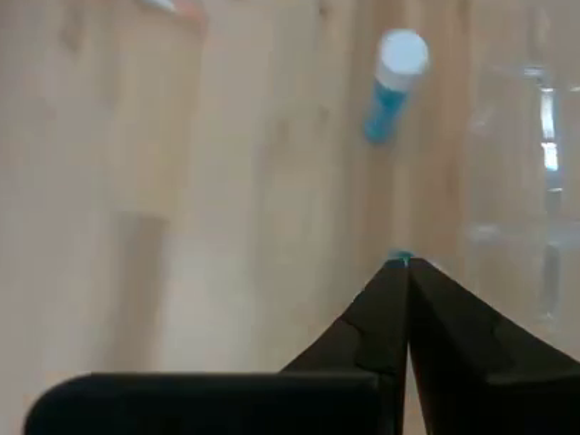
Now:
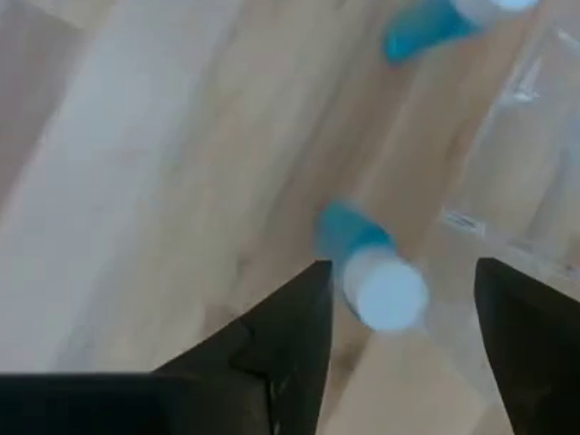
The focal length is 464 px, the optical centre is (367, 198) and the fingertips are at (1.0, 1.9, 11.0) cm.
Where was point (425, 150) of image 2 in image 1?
[429, 189]
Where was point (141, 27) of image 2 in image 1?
[203, 201]
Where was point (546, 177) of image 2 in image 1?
[540, 172]
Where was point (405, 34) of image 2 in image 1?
[374, 119]
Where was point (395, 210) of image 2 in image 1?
[428, 240]
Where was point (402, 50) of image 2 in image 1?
[376, 130]
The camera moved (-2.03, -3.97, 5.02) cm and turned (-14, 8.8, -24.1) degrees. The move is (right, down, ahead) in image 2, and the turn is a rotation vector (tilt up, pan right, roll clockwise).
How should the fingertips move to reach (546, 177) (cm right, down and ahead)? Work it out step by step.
In image 1: (540, 172)
Lens distortion: small
Without the rotation = (540, 172) rotated by (14, -8.8, 24.1) degrees = (487, 120)
Shift in x = 487 - 546 = -59 px
Pixels from centre = 487 - 367 = 120 px
Depth = (focal length × move right - pixels from centre × move ahead) / shift = (464 × (-2.03) - 120 × 5.02) / (-59) = (-941.92 - 602.4) / (-59) = -1544.32 / (-59) = 26.2 cm
Right of the camera = (x - centre x) × depth / focal length = (546 - 367) × 26.2 / 464 = 10.1 cm
Down from the camera = (y - centre y) × depth / focal length = (177 - 198) × 26.2 / 464 = -1.2 cm
Offset = (right, down, depth) - fingertips = (10.1, -1.2, 26.2) - (1.0, 1.9, 11.0) = (9.1, -3.1, 15.2) cm
Between the fingers? no
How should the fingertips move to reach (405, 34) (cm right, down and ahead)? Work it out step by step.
In image 1: (374, 119)
Lens distortion: small
Without the rotation = (374, 119) rotated by (14, -8.8, 24.1) degrees = (361, -7)
Shift in x = 361 - 405 = -44 px
Pixels from centre = 361 - 367 = -6 px
Depth = (focal length × move right - pixels from centre × move ahead) / shift = (464 × (-2.03) - (-6) × 5.02) / (-44) = (-941.92 - (-30.12)) / (-44) = -911.8 / (-44) = 20.7 cm
Right of the camera = (x - centre x) × depth / focal length = (405 - 367) × 20.7 / 464 = 1.7 cm
Down from the camera = (y - centre y) × depth / focal length = (34 - 198) × 20.7 / 464 = -7.3 cm
Offset = (right, down, depth) - fingertips = (1.7, -7.3, 20.7) - (1.0, 1.9, 11.0) = (0.7, -9.2, 9.7) cm
Between the fingers? no
